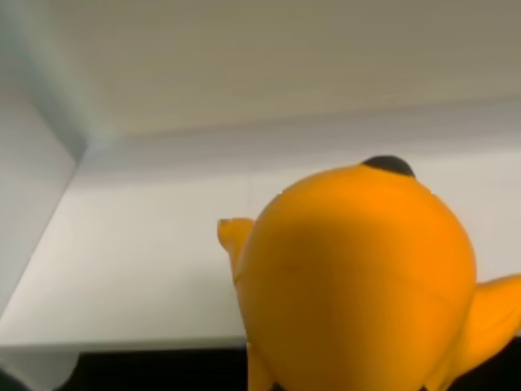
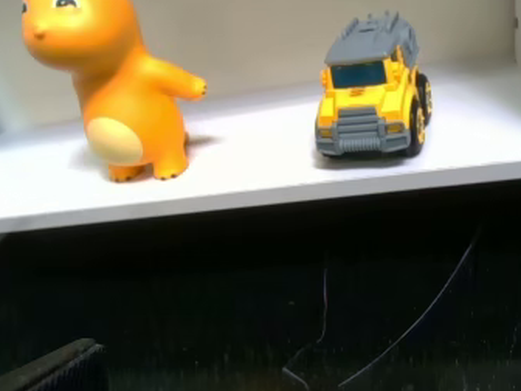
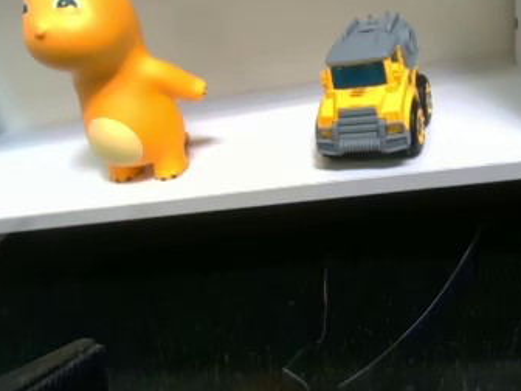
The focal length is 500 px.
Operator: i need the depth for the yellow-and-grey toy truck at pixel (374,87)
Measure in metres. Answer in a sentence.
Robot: The yellow-and-grey toy truck at pixel (374,87) appears at a camera distance of 0.285 m.
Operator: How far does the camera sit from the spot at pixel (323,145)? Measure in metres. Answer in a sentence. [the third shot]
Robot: The range from the camera to the spot at pixel (323,145) is 0.300 m.
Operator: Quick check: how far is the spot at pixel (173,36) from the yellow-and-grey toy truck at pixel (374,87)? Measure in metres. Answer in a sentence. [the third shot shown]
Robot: The segment joining the spot at pixel (173,36) and the yellow-and-grey toy truck at pixel (374,87) has a length of 0.262 m.
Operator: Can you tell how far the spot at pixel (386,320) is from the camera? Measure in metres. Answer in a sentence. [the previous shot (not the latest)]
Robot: The spot at pixel (386,320) has a depth from the camera of 0.310 m.
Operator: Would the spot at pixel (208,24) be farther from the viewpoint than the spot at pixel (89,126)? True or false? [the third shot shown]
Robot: True.
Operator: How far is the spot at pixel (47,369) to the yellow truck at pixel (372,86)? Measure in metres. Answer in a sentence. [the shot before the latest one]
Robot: Measured point to point, the spot at pixel (47,369) and the yellow truck at pixel (372,86) are 0.241 m apart.
